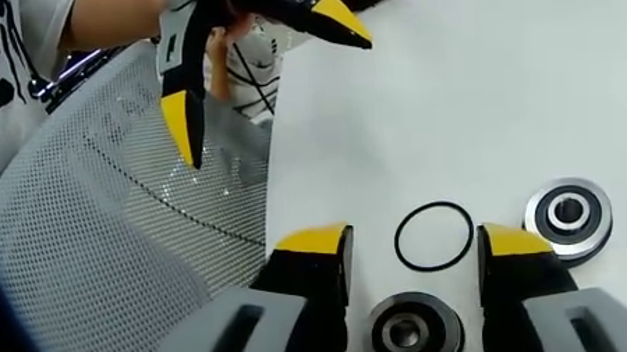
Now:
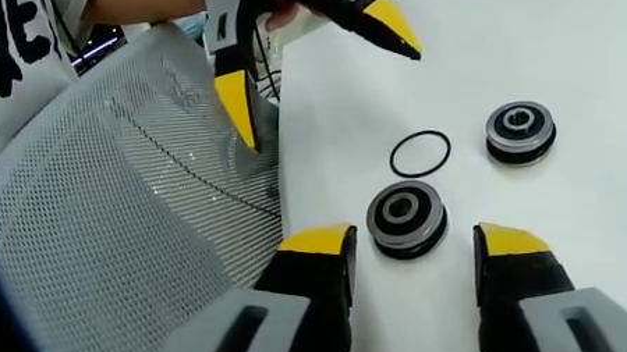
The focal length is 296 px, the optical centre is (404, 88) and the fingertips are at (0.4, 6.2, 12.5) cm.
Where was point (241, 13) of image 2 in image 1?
[189, 32]
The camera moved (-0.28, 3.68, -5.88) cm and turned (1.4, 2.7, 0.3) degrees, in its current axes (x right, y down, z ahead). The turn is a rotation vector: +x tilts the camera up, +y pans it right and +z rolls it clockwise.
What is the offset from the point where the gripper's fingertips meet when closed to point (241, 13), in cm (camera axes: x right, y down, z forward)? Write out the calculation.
Same point in image 1: (189, 32)
Lens distortion: too large to triangulate
Depth by eye: about 17.7 cm
Right of the camera: about -11.2 cm
Down from the camera: about -5.2 cm
From the fingertips = (right, down, depth) - fingertips = (-11.2, -5.2, 17.7) - (0.4, 6.2, 12.5) = (-11.6, -11.4, 5.2) cm
Between the fingers? no
